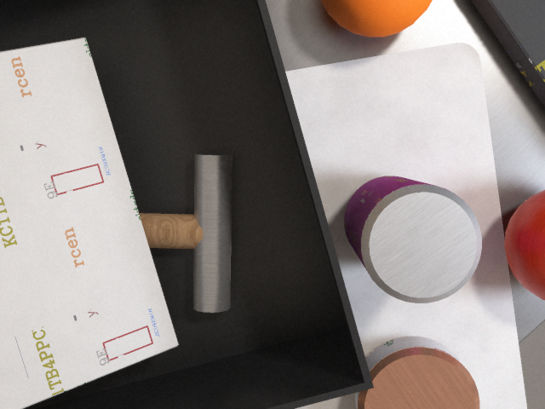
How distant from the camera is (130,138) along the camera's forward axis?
0.462m

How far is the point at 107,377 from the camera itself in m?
0.478

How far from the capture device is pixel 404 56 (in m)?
0.454

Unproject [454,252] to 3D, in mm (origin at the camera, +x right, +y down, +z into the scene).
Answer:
(98, 26, 343)

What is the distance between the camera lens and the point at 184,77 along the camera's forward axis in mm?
457

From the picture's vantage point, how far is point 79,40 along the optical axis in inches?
15.84

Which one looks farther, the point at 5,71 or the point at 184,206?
the point at 184,206

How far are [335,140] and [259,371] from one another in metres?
0.171

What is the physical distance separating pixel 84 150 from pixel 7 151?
45 millimetres

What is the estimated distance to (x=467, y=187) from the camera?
1.512ft

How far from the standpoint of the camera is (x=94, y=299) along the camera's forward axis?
39.8 cm

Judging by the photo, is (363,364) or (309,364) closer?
(363,364)

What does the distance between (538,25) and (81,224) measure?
12.90 inches

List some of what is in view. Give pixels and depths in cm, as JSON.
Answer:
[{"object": "can", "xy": [413, 238], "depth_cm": 34.3}]

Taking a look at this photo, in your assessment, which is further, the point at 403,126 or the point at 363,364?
the point at 403,126

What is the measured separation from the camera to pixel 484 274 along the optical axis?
18.35 inches

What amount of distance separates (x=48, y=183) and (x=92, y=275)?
6.3 cm

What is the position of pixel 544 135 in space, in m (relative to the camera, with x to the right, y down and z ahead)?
(0.196, -0.050, 0.457)
